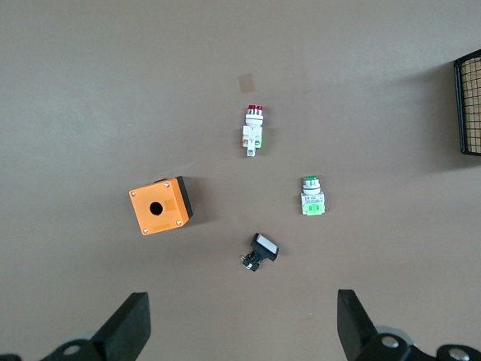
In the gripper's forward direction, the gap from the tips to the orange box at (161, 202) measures 34 cm.
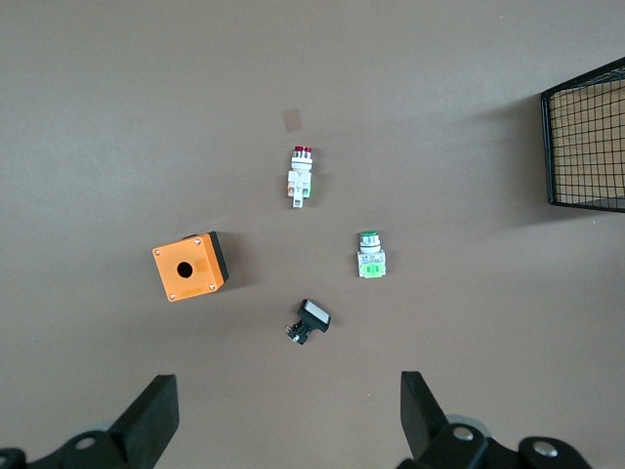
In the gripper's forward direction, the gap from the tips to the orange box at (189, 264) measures 34 cm.
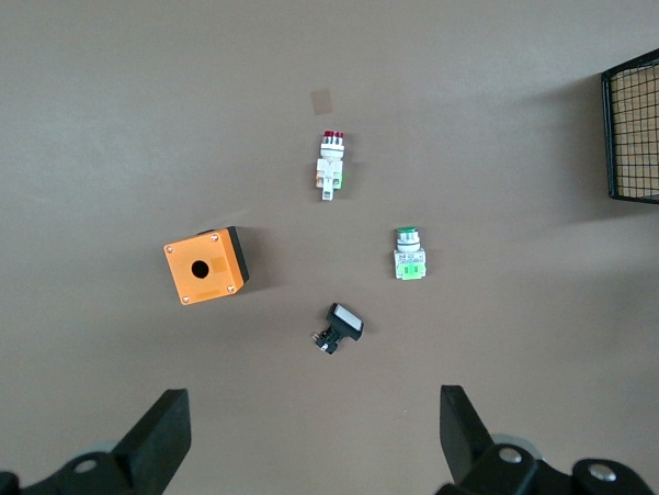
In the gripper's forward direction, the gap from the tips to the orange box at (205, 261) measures 34 cm.
